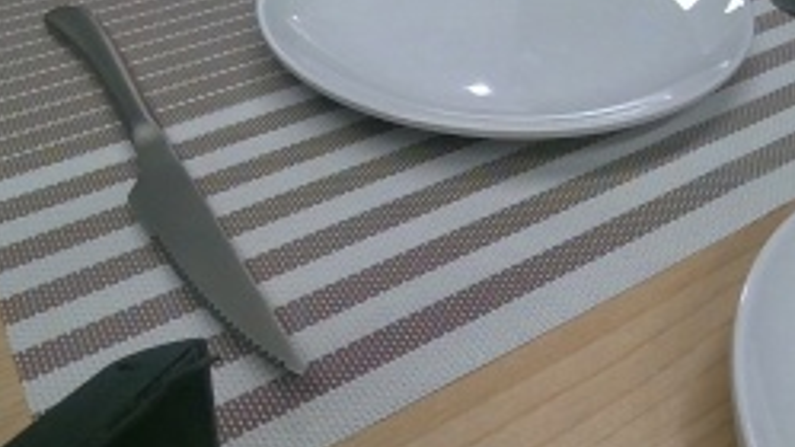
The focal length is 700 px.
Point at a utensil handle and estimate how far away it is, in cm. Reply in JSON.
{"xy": [75, 23], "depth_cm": 28.5}
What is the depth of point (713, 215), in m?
0.227
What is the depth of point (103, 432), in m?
0.067
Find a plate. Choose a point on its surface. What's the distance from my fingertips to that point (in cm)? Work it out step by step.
Where the fingertips would meet: pixel (517, 370), depth ≈ 11.4 cm
Plate: pixel (477, 39), depth ≈ 28.5 cm
Forward = object depth - fingertip depth = 28.5 - 11.4 = 17.1 cm
Right of the fingertips ≈ -0.2 cm
Down from the fingertips ≈ -12.5 cm
Distance = √(forward² + right² + down²) = √(17.1² + (-0.2)² + (-12.5)²) = 21.2 cm
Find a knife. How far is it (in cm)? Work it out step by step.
Pixel: (177, 218)
Edge pixels: (138, 213), (190, 182)
Size in pixels = √((190 - 138)² + (213 - 182)²) = 61 px
Physical size ≈ 1.9 cm
Distance from the camera = focal length · physical size / size in pixels = 700 · 1.9 / 61 = 21.8 cm
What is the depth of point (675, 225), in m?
0.223
